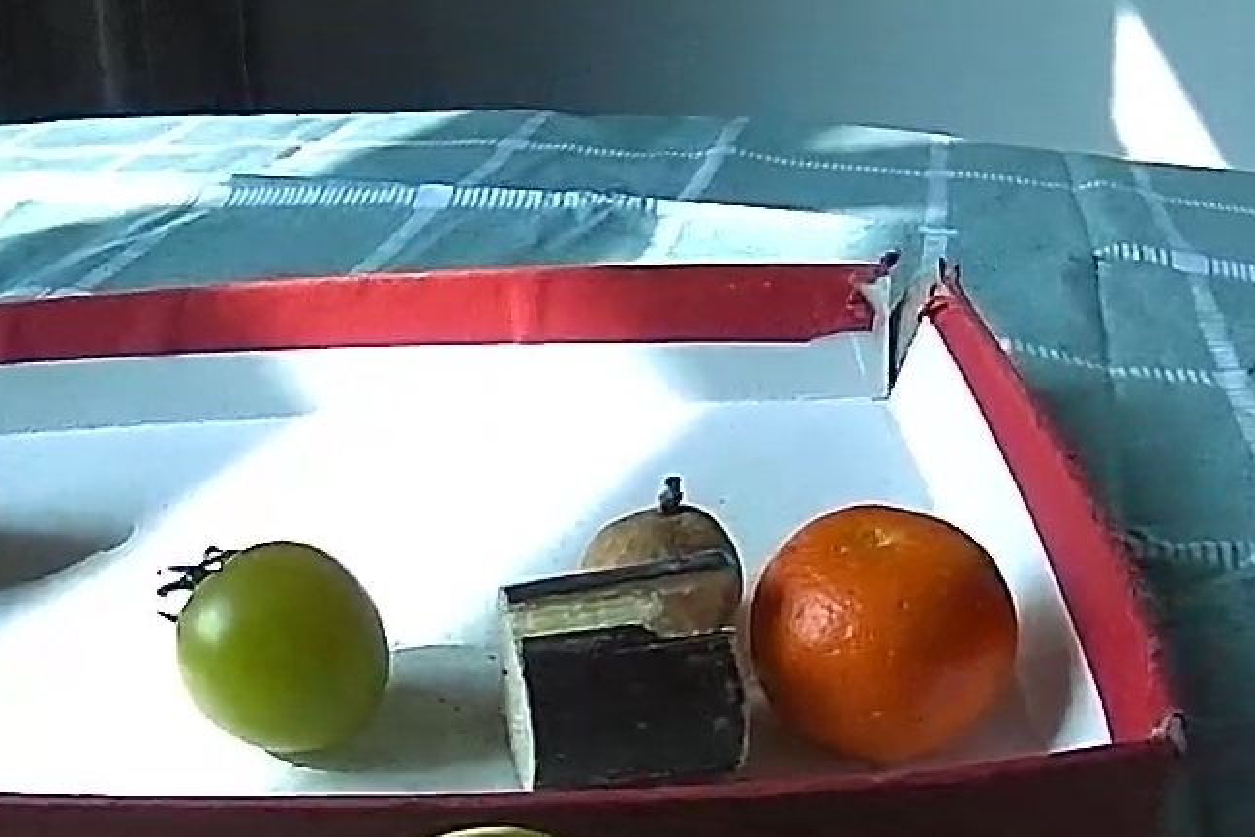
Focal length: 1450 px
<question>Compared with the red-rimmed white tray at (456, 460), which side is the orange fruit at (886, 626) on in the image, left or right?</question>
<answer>right</answer>
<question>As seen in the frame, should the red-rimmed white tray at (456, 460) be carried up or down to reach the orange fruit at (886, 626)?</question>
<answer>down</answer>
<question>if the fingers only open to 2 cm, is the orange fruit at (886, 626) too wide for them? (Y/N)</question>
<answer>Y.</answer>
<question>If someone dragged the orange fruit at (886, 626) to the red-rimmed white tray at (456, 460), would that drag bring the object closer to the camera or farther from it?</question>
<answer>farther</answer>
